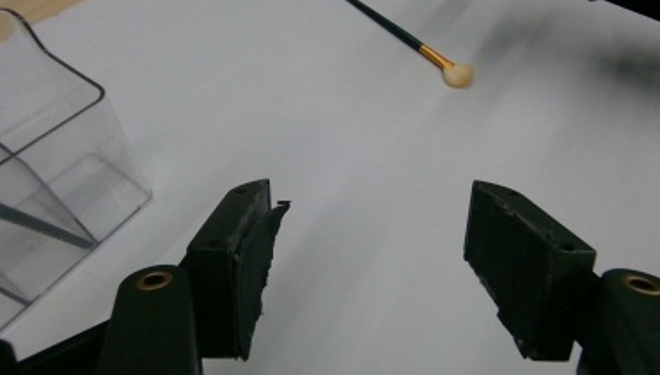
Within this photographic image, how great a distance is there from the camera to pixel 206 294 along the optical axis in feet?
0.23

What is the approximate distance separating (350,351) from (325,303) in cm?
2.9

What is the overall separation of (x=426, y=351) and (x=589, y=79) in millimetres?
312

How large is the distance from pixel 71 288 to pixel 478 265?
0.21 metres

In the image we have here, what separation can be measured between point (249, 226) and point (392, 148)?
0.709 ft

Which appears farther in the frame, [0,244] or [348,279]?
[348,279]

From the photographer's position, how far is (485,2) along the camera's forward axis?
0.41 metres

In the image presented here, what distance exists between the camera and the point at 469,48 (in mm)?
362

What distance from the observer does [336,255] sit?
0.23m

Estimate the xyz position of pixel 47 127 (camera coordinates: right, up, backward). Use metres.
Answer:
(-0.159, 0.034, -0.218)

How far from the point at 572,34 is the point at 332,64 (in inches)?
10.52

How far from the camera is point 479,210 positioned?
0.09 metres

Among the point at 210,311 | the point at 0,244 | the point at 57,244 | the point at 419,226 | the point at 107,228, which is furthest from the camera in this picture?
the point at 419,226

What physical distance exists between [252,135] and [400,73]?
0.465ft

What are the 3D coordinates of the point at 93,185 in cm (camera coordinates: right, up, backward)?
(-11.7, 0.1, -19.1)

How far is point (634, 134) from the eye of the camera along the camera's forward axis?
0.33m

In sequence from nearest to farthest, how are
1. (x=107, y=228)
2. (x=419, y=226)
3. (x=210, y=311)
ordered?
1. (x=210, y=311)
2. (x=107, y=228)
3. (x=419, y=226)

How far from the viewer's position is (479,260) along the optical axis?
9.3 centimetres

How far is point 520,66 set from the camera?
1.171 ft

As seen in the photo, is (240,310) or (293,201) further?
(293,201)

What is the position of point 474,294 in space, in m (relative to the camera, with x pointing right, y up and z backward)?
(0.087, -0.064, -0.231)

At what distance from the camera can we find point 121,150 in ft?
0.64

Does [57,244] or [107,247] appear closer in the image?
[57,244]
